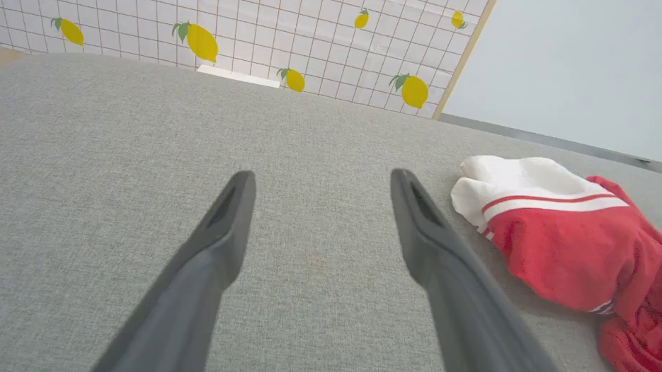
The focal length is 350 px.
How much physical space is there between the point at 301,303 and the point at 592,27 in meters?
1.311

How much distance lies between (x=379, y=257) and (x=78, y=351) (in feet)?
0.605

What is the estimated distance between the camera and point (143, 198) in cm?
23.7

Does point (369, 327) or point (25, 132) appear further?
point (25, 132)

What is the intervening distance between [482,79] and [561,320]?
1.062 m

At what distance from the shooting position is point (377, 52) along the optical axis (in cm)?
89.1

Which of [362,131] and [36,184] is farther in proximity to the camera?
[362,131]

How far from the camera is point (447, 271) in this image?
75mm

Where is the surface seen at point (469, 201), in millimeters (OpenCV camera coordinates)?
(116, 12, 300)

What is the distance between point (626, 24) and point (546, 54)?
247 millimetres

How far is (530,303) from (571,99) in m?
1.250

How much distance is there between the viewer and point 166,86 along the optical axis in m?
0.365

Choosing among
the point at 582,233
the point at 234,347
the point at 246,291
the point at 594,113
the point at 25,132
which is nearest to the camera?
the point at 234,347

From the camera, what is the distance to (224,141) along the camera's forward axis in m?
0.306

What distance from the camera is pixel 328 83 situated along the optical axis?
3.093ft

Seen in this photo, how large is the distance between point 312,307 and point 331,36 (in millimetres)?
793

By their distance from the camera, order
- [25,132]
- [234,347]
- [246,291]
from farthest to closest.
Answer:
[25,132]
[246,291]
[234,347]

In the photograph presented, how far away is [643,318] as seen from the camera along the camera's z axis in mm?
234

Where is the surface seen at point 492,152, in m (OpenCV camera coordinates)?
(0.198, -0.043, 0.432)

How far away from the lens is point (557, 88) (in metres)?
1.187

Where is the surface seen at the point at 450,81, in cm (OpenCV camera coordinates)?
(33.2, -29.3, 95.3)

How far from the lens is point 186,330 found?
0.064m
